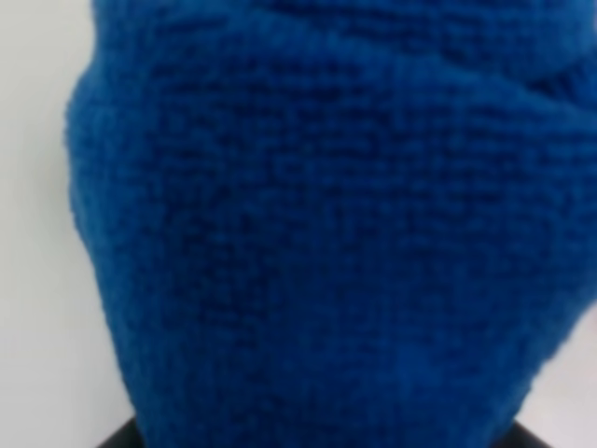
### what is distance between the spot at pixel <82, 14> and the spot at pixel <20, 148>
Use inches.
1.8 in

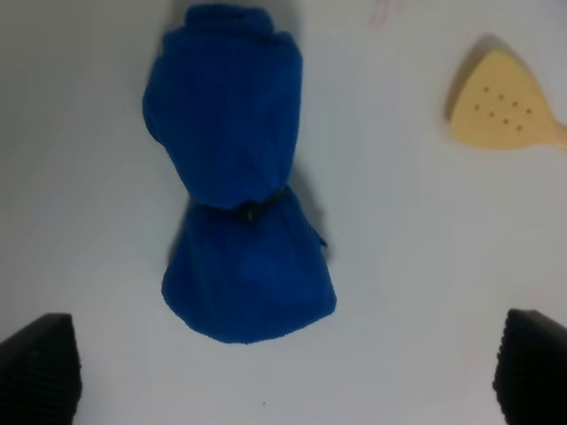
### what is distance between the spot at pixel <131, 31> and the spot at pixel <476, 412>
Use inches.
10.7 in

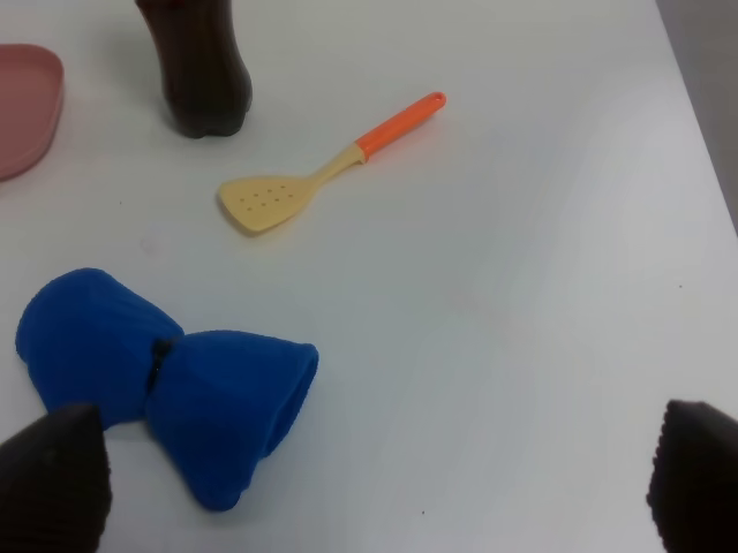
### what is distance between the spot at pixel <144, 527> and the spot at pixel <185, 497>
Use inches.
0.9 in

